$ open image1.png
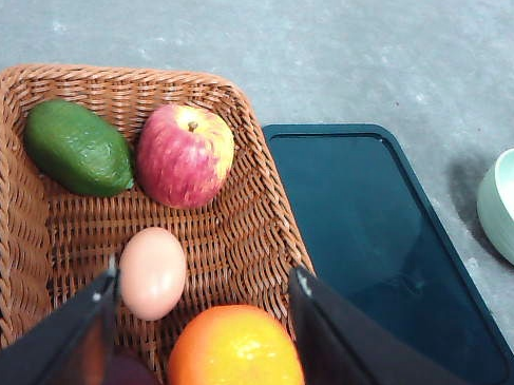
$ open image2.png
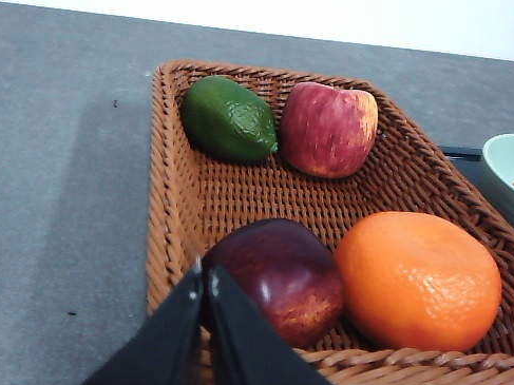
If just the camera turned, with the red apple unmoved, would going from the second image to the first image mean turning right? yes
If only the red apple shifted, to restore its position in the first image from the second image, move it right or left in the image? left
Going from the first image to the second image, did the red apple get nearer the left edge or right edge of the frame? right edge
